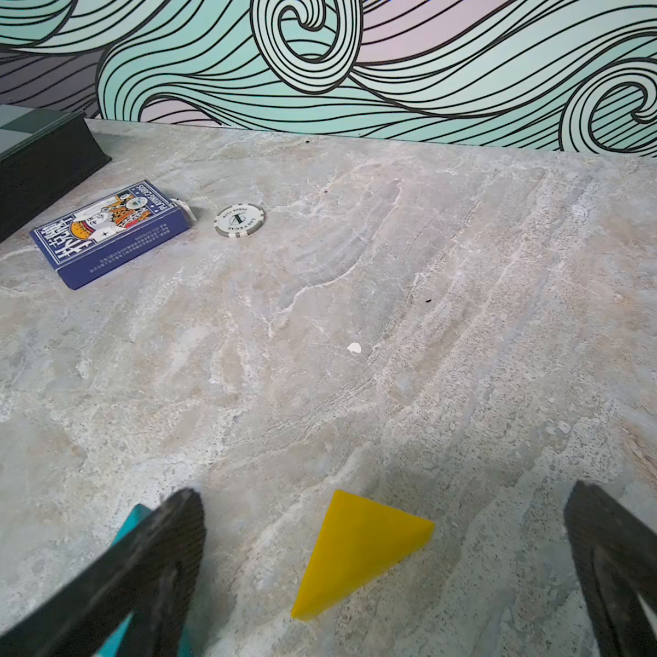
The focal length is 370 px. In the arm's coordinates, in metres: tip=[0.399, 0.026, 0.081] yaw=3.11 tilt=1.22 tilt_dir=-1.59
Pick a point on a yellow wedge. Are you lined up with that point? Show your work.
Yellow wedge: pixel (357, 551)
Where the gripper would land if lowered vertically: (382, 594)
Offset right in the picture: about -0.009 m
Offset up in the picture: about 0.011 m
Picture right, in the arm's axes = (cos(yaw), sin(yaw)) = (cos(3.11), sin(3.11)) = (-1.000, 0.032)
Picture up, in the arm's axes = (-sin(yaw), cos(yaw)) = (-0.032, -1.000)
Move = offset right * picture right + offset up * picture up = -0.009 * (-1.000, 0.032) + 0.011 * (-0.032, -1.000) = (0.009, -0.011) m
Goal = tip + move = (0.399, 0.026) + (0.009, -0.011) = (0.408, 0.015) m
Distance to move = sqrt(0.009^2 + (-0.011)^2) = 0.014 m
Lined up (within 0.02 m)? 0.014 < 0.02, so yes
